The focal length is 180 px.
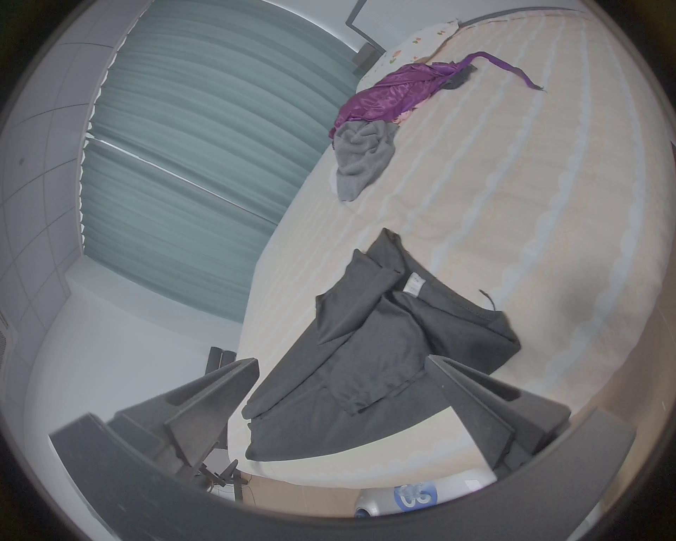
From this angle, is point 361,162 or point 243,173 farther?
point 243,173

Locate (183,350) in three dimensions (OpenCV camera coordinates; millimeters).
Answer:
(-1869, 971, 1686)

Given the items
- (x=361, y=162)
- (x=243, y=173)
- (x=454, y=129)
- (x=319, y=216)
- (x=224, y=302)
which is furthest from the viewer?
(x=224, y=302)

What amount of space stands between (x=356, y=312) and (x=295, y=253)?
457 millimetres

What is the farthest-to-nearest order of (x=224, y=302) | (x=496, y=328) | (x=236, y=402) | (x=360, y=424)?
1. (x=224, y=302)
2. (x=360, y=424)
3. (x=496, y=328)
4. (x=236, y=402)

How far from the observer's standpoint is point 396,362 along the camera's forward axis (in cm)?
16.8

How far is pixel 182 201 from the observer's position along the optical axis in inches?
53.03

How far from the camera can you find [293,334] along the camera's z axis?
40.6 centimetres

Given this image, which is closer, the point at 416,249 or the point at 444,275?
the point at 444,275

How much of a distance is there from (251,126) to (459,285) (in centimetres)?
172.8

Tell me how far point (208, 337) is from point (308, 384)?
8.431 ft

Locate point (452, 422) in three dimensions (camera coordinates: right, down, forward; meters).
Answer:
(0.096, 0.127, 0.108)

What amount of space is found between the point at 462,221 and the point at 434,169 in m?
0.117

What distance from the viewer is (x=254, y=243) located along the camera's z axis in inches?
70.71

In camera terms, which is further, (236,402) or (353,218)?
(353,218)

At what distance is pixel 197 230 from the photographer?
1563 millimetres

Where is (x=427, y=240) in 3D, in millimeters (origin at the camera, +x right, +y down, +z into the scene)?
(110, -36, 208)

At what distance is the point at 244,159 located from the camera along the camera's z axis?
129.4 centimetres

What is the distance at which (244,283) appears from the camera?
208.7 cm

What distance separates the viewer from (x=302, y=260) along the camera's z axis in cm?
53.9

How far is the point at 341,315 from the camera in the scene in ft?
0.908

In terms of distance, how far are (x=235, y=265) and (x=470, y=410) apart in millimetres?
2227

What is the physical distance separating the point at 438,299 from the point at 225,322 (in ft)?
9.549
